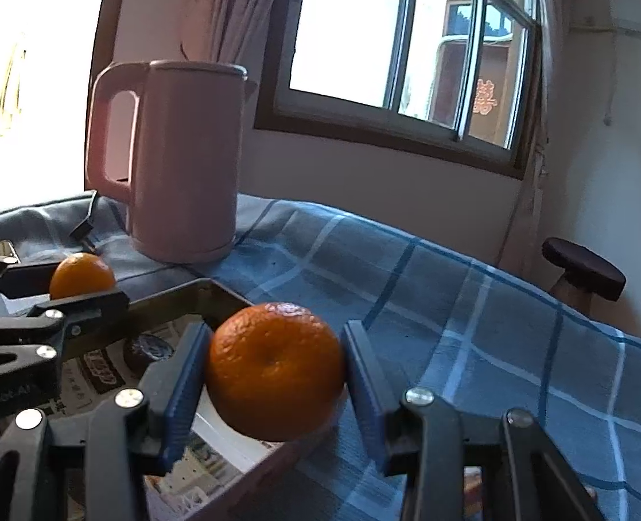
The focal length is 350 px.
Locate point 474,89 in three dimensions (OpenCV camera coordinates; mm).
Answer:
(861, -894, 1606)

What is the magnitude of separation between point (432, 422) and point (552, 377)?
0.335 m

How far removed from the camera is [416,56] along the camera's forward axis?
4.629ft

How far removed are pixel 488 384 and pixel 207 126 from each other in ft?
1.252

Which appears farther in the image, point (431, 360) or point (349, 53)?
point (349, 53)

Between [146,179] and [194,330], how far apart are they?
0.307 metres

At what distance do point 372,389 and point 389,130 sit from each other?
4.897ft

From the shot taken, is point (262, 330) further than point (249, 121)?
No

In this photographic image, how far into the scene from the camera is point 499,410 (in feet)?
0.849

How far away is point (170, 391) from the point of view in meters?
0.077

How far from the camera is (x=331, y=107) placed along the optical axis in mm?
1274

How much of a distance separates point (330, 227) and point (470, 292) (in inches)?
7.55

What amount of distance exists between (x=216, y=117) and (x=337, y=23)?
113.4cm

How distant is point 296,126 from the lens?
1.172 metres

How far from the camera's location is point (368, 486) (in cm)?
18.5

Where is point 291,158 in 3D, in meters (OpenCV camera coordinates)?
(-0.101, -0.365, 1.223)

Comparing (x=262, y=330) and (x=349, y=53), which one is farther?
(x=349, y=53)

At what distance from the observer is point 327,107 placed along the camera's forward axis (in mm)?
1267

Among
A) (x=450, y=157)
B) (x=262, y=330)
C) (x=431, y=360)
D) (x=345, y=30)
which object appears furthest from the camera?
(x=450, y=157)

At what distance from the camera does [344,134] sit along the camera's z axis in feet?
4.207

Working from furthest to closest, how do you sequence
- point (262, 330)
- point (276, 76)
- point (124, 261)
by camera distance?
point (276, 76) > point (124, 261) > point (262, 330)

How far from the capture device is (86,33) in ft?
2.436

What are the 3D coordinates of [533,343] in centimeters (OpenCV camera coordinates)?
(23.7, 9.2, 32.8)
